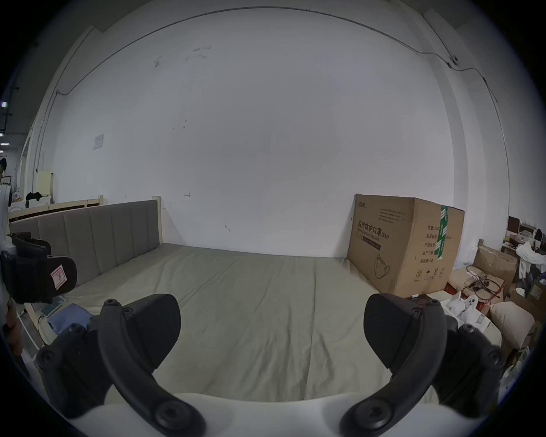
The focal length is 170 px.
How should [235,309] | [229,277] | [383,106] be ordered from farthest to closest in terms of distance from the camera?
[383,106]
[229,277]
[235,309]

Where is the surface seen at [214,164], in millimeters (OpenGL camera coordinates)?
(-419, 388, -1099)

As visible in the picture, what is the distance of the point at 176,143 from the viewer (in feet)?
3.505

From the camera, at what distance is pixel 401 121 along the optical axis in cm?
99.5

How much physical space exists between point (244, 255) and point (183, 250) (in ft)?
1.473

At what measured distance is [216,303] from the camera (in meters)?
0.569

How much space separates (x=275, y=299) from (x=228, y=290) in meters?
0.209

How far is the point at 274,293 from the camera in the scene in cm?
68.6

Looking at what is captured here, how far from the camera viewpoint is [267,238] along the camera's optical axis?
1177 millimetres

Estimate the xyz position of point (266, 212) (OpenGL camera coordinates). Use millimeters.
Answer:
(-46, 41, -1151)

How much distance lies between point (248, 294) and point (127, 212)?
87.2cm

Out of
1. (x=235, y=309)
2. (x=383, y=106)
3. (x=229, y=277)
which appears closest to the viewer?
(x=235, y=309)

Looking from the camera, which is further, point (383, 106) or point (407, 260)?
point (383, 106)

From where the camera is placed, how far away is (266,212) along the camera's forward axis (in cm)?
115.1

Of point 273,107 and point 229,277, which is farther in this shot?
point 273,107

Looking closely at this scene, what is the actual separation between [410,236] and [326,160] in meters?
0.756

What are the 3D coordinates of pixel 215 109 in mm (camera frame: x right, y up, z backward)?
(-435, 823, -1031)

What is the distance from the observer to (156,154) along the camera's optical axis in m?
1.077

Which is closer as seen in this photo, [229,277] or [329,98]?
[229,277]

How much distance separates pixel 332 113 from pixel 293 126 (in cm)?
32.8

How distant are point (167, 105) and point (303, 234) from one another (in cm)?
156.6

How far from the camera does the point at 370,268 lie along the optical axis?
84.2 cm

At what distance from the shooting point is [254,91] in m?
1.007
